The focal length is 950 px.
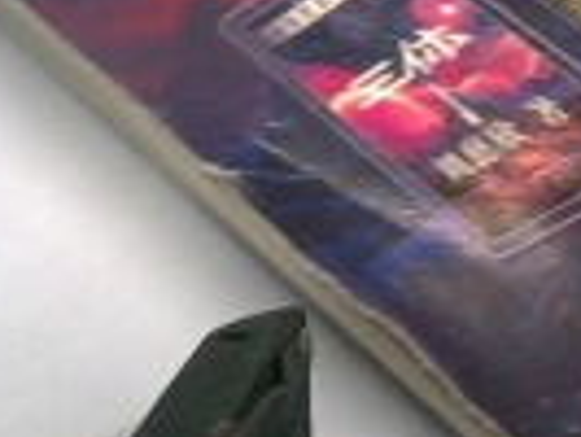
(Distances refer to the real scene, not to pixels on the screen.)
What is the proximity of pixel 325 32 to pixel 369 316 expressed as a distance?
0.051 metres

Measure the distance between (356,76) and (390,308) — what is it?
0.135 feet

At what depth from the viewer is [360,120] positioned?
13.9 cm

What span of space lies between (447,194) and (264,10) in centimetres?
4.3

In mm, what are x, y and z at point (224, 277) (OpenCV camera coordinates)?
(-8, 8, 131)

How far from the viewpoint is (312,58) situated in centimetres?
14.6

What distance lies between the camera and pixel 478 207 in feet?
0.426

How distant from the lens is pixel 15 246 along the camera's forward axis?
0.438 ft

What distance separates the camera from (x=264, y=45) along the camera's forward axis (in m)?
0.147

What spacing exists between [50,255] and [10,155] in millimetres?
19

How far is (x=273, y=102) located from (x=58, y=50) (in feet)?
0.102

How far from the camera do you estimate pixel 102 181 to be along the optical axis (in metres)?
0.141

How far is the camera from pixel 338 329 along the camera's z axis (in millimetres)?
126

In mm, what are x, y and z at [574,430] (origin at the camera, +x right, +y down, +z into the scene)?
(34, 25, 109)

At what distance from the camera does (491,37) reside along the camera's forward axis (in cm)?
15.1

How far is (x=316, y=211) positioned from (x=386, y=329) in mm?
20

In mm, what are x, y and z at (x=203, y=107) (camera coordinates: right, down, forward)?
(-11, -15, 138)

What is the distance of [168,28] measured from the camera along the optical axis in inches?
5.79
